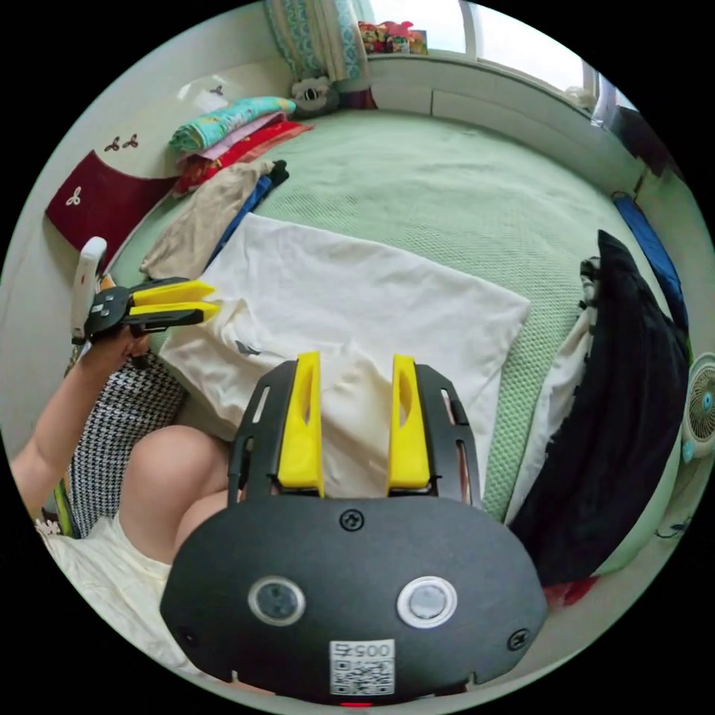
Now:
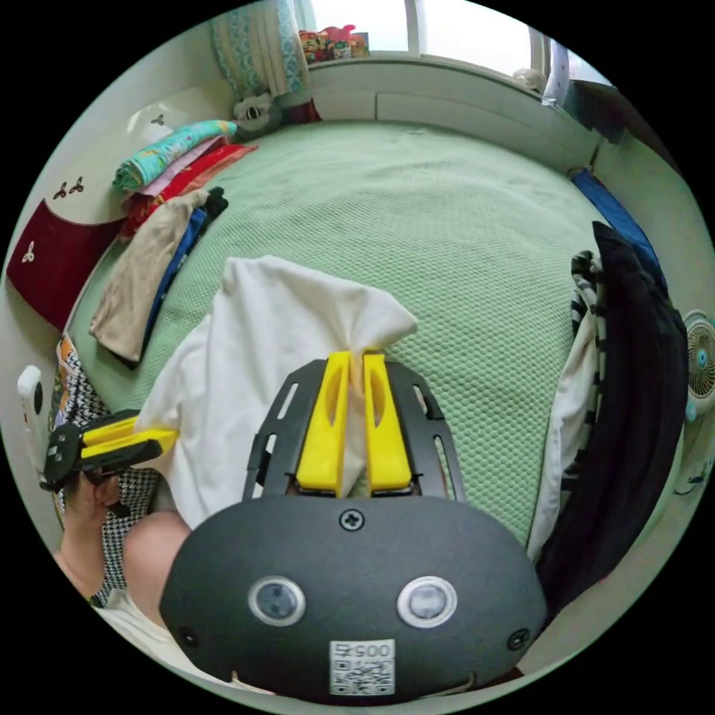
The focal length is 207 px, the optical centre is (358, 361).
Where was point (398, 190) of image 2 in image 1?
[441, 185]
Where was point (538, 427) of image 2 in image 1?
[530, 391]
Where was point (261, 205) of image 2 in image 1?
[320, 181]
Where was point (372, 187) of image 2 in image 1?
[419, 179]
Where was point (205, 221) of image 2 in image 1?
[269, 187]
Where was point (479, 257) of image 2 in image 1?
[501, 249]
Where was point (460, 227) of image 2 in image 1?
[490, 224]
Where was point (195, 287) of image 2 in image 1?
[257, 240]
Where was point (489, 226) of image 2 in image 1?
[516, 227]
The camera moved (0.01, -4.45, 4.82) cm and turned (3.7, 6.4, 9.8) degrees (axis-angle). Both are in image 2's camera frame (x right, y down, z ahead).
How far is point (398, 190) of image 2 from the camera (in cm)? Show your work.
In image 1: (441, 185)
Lens distortion: too large to triangulate
Depth ≈ 26.7 cm
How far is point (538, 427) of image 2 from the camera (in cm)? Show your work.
In image 1: (530, 391)
Lens distortion: too large to triangulate
Depth ≈ 13.6 cm
